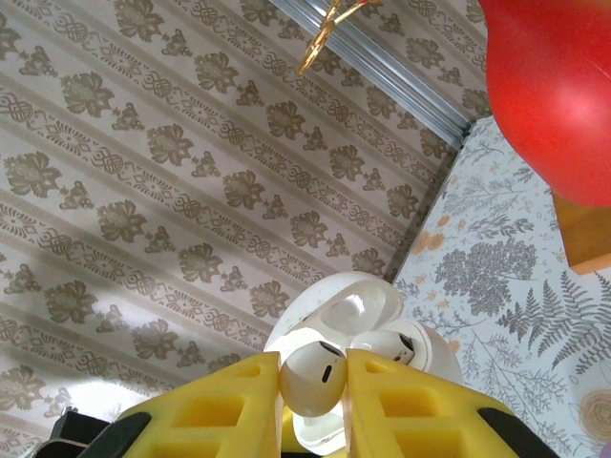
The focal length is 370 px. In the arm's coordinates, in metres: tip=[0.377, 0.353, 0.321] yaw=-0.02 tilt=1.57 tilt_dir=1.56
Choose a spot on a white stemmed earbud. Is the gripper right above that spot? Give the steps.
White stemmed earbud: at (312, 379)
Where the gripper would land: below the picture
Gap right in the picture ≈ 0.006 m
Gap up in the picture ≈ -0.010 m, after correcting for the viewing angle (in raw pixels, the point is above the landing spot)
Picture right, in the arm's axes = (cos(yaw), sin(yaw)) = (cos(-0.02), sin(-0.02)) = (1.000, -0.020)
Picture up, in the arm's axes = (-sin(yaw), cos(yaw)) = (0.020, 1.000)
Move = gap right × picture right + gap up × picture up = 0.006 × (1.000, -0.020) + (-0.010) × (0.020, 1.000) = (0.006, -0.010) m
Target = tip + move = (0.377, 0.353) + (0.006, -0.010) = (0.383, 0.343) m
Distance to move = √(0.006² + (-0.010)²) = 0.012 m
Lined up (within 0.02 m)? 0.012 < 0.02, so yes
